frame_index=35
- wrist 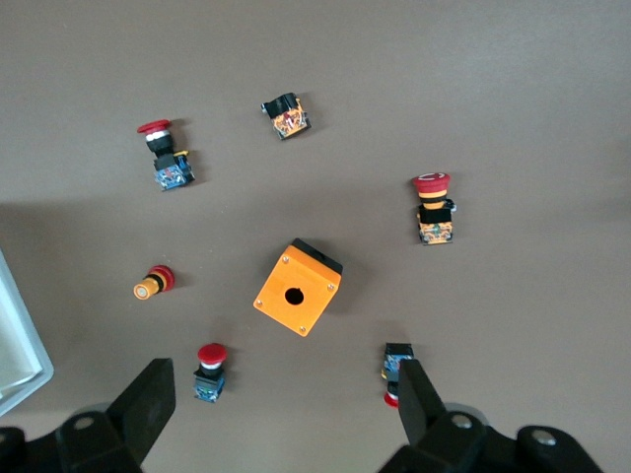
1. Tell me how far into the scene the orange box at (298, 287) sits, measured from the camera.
0.424 metres
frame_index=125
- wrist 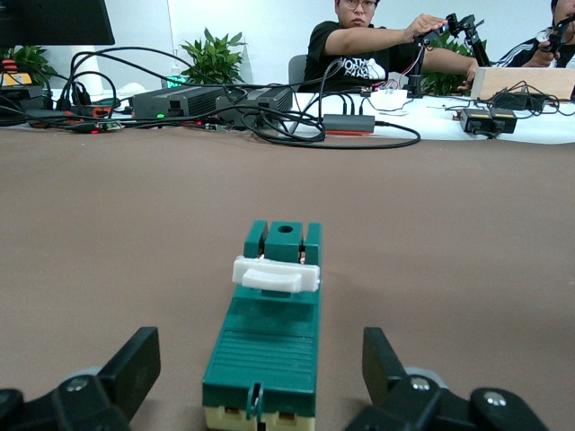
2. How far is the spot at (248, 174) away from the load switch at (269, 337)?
0.297 metres
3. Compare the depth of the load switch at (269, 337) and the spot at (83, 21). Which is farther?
the spot at (83, 21)
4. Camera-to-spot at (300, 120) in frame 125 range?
0.645 metres
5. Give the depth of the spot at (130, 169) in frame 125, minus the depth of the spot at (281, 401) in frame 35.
-0.109 metres
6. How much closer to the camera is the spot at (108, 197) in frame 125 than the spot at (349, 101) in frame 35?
0.059 metres
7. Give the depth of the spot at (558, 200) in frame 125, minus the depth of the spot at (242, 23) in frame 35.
-0.056 metres
